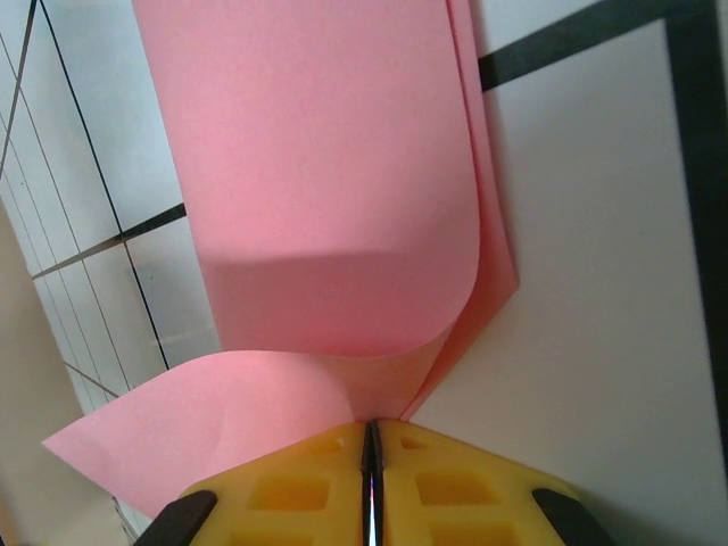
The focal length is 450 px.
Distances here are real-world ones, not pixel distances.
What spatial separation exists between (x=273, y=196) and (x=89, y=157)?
0.469 feet

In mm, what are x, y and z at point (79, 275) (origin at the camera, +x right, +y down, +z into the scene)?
(-184, -1, 289)

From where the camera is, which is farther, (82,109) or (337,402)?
(82,109)

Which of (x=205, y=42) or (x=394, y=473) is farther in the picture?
(x=205, y=42)

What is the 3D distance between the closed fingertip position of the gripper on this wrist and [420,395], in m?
0.020

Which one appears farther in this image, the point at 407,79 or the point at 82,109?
the point at 82,109

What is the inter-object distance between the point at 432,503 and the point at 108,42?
15.6cm

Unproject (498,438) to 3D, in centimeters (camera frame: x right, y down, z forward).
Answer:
(2.2, 2.6, 7.1)

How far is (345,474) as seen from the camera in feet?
0.223

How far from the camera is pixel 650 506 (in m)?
0.056

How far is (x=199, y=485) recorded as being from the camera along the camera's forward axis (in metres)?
0.067

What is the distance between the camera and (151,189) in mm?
149

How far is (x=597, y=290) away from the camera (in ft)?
0.174

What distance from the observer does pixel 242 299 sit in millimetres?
118

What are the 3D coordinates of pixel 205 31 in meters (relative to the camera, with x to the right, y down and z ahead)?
(-0.033, -0.052, 0.094)

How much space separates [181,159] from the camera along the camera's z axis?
12.1 centimetres

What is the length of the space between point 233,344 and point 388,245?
79 mm

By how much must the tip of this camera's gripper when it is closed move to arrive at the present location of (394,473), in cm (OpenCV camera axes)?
(0.3, -0.5, -2.5)

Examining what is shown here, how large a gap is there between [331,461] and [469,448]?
2.3 cm

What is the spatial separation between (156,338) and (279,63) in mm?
156

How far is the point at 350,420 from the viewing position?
8.7cm

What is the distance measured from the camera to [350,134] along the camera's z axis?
0.236ft

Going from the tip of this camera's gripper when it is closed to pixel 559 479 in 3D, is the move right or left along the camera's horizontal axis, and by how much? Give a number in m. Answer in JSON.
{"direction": "right", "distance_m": 0.027}

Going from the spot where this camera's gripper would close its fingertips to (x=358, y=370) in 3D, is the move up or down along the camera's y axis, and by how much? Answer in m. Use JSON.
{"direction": "up", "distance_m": 0.017}

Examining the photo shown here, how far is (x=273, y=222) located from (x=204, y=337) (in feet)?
0.247

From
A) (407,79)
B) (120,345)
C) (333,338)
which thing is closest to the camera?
(407,79)

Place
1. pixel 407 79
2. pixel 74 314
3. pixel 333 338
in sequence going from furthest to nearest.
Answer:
pixel 74 314
pixel 333 338
pixel 407 79
